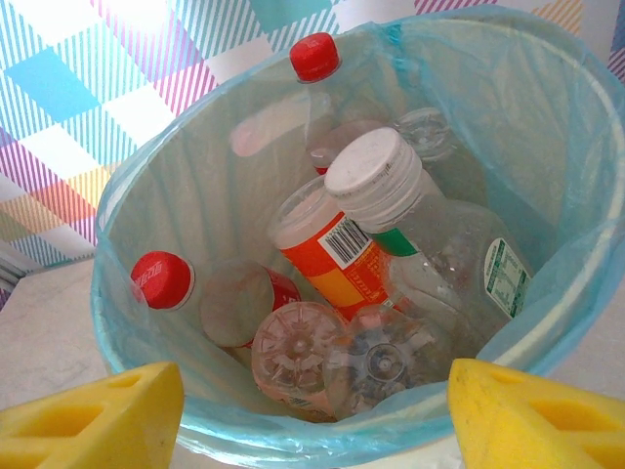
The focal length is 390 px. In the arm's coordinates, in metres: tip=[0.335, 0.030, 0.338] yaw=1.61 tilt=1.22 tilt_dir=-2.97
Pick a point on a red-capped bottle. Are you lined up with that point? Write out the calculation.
Red-capped bottle: at (314, 60)
Going straight down, the gripper lands at: (355, 424)
Offset right in the image ≈ -0.001 m
Offset up in the image ≈ 0.205 m
Image right, in the arm's axes = (cos(yaw), sin(yaw)) = (cos(1.61), sin(1.61)) = (-0.039, 0.999)
Image up, in the arm's axes = (-sin(yaw), cos(yaw)) = (-0.999, -0.039)
Move = offset right × image right + offset up × image up = -0.001 × (-0.039, 0.999) + 0.205 × (-0.999, -0.039) = (-0.205, -0.009) m
Target = tip + move = (0.335, 0.030) + (-0.205, -0.009) = (0.130, 0.021) m
Length of the move = √((-0.205)² + (-0.009)²) = 0.205 m
Lined up (within 0.02 m)? 0.205 ≥ 0.02, so no
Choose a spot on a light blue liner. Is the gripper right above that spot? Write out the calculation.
Light blue liner: at (127, 225)
Going straight down, the gripper lands at: (355, 424)
Offset right in the image ≈ -0.131 m
Offset up in the image ≈ 0.125 m
Image right, in the arm's axes = (cos(yaw), sin(yaw)) = (cos(1.61), sin(1.61)) = (-0.039, 0.999)
Image up, in the arm's axes = (-sin(yaw), cos(yaw)) = (-0.999, -0.039)
Move = offset right × image right + offset up × image up = -0.131 × (-0.039, 0.999) + 0.125 × (-0.999, -0.039) = (-0.120, -0.136) m
Target = tip + move = (0.335, 0.030) + (-0.120, -0.136) = (0.215, -0.106) m
Length of the move = √((-0.120)² + (-0.136)²) = 0.181 m
Lined up (within 0.02 m)? 0.181 ≥ 0.02, so no
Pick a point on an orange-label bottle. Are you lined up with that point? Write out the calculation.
Orange-label bottle: at (337, 254)
Going straight down, the gripper lands at: (355, 424)
Offset right in the image ≈ -0.012 m
Offset up in the image ≈ 0.101 m
Image right, in the arm's axes = (cos(yaw), sin(yaw)) = (cos(1.61), sin(1.61)) = (-0.039, 0.999)
Image up, in the arm's axes = (-sin(yaw), cos(yaw)) = (-0.999, -0.039)
Move = offset right × image right + offset up × image up = -0.012 × (-0.039, 0.999) + 0.101 × (-0.999, -0.039) = (-0.100, -0.016) m
Target = tip + move = (0.335, 0.030) + (-0.100, -0.016) = (0.235, 0.014) m
Length of the move = √((-0.100)² + (-0.016)²) = 0.101 m
Lined up (within 0.02 m)? 0.101 ≥ 0.02, so no
